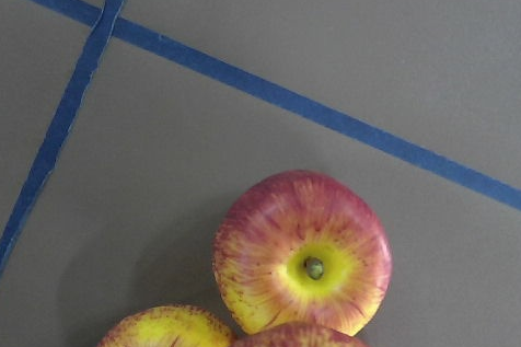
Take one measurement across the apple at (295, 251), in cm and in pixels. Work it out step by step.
Actual size ≈ 7.3 cm
Edge pixels: (214, 251), (390, 253)
Size in pixels = √((390 − 214)² + (253 − 251)²) = 176 px
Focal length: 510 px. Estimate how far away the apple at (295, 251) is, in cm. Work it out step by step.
Depth = focal length × actual size / size in pixels = 510 × 7.3 / 176 = 21.2 cm
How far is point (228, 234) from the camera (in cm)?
20.9
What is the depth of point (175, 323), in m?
0.21
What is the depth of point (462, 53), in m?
0.26
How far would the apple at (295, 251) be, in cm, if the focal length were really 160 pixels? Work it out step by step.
Depth = focal length × actual size / size in pixels = 160 × 7.3 / 176 = 6.6 cm
